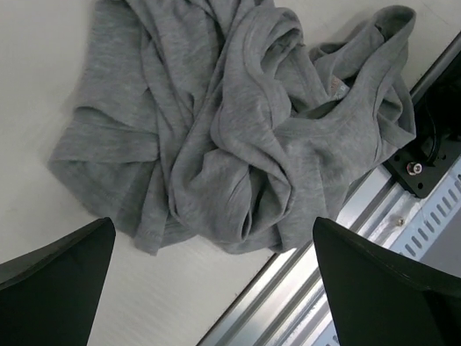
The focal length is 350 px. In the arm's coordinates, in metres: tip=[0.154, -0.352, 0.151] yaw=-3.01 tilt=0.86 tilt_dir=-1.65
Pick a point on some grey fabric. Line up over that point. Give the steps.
Grey fabric: at (223, 132)
Going straight down, the gripper lands at: (180, 201)
Gap right in the picture ~ 0.023 m
Gap up in the picture ~ 0.047 m
Picture right, in the arm's axes = (cos(yaw), sin(yaw)) = (cos(-3.01), sin(-3.01)) = (-0.991, -0.131)
Picture up, in the arm's axes = (-sin(yaw), cos(yaw)) = (0.131, -0.991)
Move = gap right * picture right + gap up * picture up = 0.023 * (-0.991, -0.131) + 0.047 * (0.131, -0.991) = (-0.017, -0.050) m
New position = tip + move = (0.154, -0.352) + (-0.017, -0.050) = (0.137, -0.402) m
Length of the move = sqrt((-0.017)**2 + (-0.050)**2) = 0.053 m
Lined up before the move (within 0.02 m)? 0.053 >= 0.02, so no
